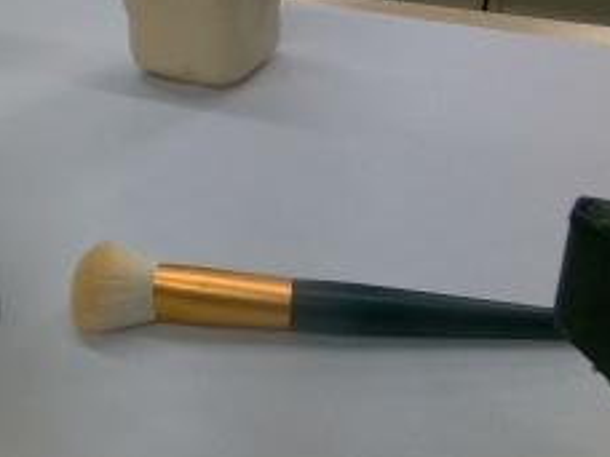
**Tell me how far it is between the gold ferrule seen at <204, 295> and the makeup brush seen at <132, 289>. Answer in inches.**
The distance is about 0.9in.

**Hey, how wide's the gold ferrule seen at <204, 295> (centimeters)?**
About 1.8cm.

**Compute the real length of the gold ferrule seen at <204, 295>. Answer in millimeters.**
Maybe 46mm.

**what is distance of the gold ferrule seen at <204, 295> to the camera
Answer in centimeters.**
19.4cm or so.

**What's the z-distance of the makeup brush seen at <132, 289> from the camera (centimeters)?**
Somewhere near 19.4cm.

